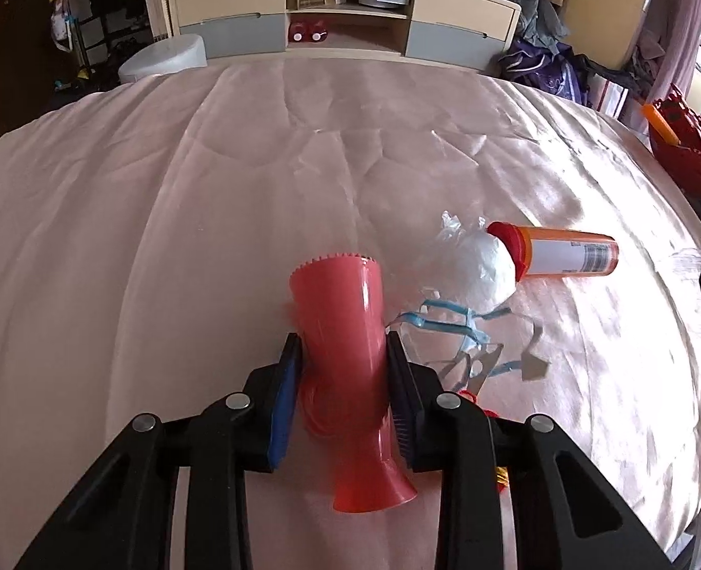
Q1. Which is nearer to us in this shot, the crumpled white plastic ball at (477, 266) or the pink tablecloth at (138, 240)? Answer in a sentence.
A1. The crumpled white plastic ball is nearer.

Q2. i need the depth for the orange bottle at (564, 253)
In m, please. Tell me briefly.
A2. About 0.138 m from the camera.

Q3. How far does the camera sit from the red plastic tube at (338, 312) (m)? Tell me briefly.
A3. About 0.106 m from the camera.

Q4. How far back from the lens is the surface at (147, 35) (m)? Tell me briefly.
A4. Roughly 0.958 m.

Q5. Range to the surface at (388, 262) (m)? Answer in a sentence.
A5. It's about 0.153 m away.

